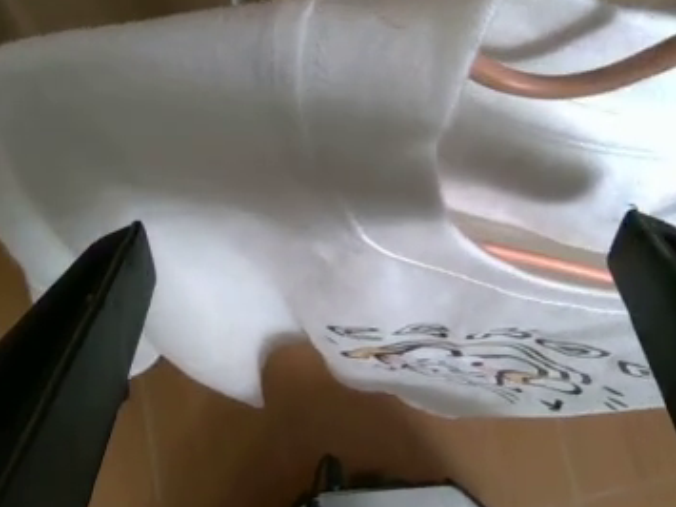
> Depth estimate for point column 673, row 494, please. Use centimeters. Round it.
128 cm from the camera.
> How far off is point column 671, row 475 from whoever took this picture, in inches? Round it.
It's 51 in away.
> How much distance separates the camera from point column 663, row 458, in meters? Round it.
Depth: 1.30 m.
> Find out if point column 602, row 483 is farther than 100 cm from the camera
yes
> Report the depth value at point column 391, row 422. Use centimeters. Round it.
Somewhere near 127 cm.
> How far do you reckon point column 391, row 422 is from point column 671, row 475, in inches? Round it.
I'd say 24 in.
